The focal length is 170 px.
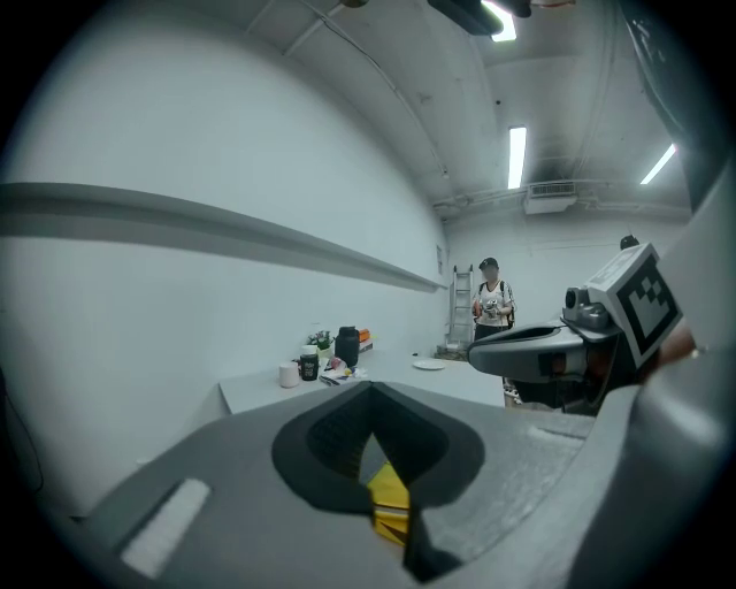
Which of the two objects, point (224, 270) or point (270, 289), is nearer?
point (224, 270)

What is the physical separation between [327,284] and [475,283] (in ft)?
12.272

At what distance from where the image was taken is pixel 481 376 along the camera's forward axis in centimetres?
62.2

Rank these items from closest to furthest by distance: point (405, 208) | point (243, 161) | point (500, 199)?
point (243, 161)
point (405, 208)
point (500, 199)

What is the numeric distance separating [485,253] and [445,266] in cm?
101.9

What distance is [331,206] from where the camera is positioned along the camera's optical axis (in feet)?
3.432

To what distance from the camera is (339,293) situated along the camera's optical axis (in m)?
1.146

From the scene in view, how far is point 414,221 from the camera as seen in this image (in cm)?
234.4

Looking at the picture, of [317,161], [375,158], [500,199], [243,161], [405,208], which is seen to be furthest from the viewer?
[500,199]

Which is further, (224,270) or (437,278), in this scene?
(437,278)

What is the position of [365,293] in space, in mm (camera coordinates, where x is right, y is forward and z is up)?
(-43, 1381, 5)

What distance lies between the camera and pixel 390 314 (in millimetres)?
1694

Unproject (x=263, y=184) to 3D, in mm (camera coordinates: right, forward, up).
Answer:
(-507, 668, 524)

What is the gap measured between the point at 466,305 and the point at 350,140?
150.70 inches

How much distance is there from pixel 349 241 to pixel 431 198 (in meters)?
3.094

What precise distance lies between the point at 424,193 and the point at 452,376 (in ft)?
11.527

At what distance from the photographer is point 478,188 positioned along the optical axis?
115.90 inches

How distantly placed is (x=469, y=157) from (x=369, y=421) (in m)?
3.637

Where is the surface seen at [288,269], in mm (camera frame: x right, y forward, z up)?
(-428, 846, 129)

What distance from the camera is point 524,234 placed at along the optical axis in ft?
9.942

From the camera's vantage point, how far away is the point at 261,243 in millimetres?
730

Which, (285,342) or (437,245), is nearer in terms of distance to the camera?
(285,342)

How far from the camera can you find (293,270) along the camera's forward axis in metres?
0.874
